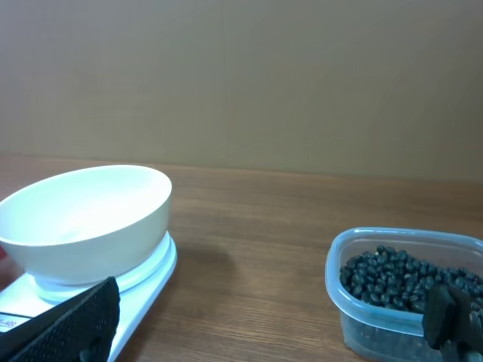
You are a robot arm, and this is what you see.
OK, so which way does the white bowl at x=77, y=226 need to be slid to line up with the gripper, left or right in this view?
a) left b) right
b)
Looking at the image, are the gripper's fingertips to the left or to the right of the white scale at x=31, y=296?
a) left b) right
b)
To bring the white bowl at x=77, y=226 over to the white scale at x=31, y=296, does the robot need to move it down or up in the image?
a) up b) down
b)
